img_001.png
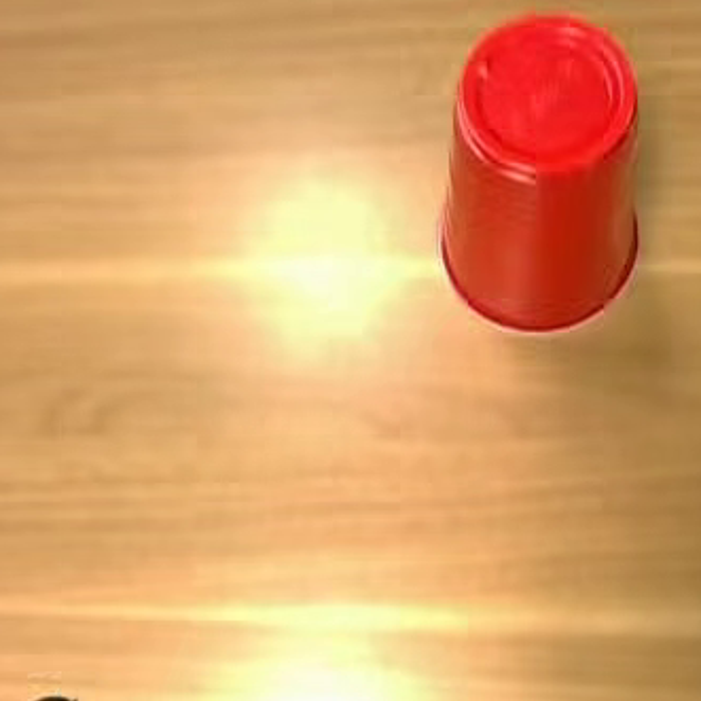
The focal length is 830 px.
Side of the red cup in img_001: right.
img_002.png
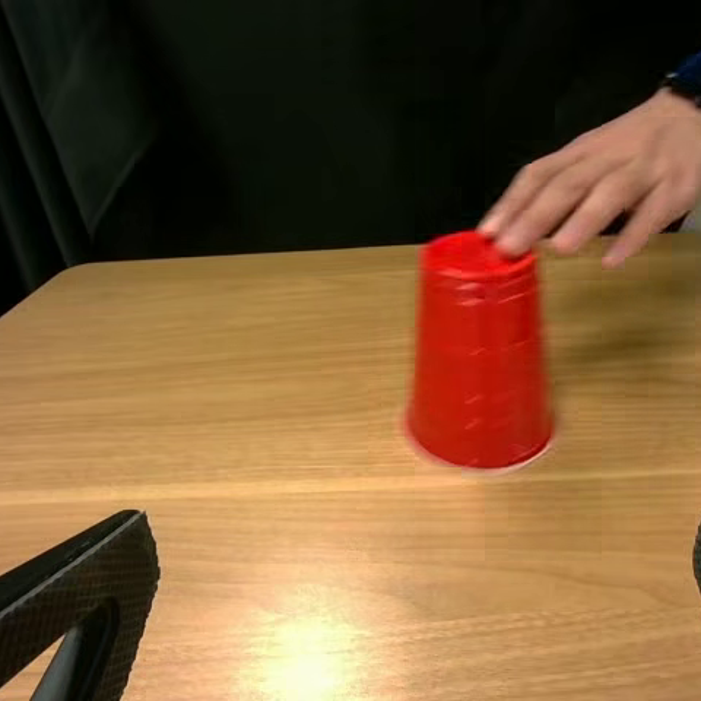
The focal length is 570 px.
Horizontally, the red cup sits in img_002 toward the right.
